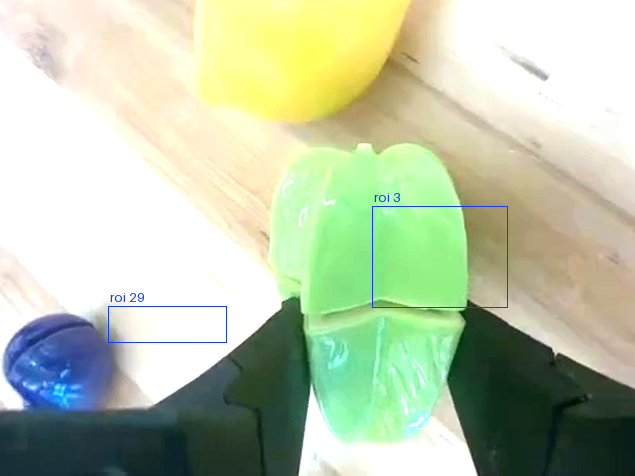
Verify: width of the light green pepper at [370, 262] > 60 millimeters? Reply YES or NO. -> NO
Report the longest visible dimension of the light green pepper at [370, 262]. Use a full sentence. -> Tip to tip, the light green pepper at [370, 262] measures about 65 millimeters.
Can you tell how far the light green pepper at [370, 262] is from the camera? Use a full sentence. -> From where the picture was taken, the light green pepper at [370, 262] is about 88 millimeters away.
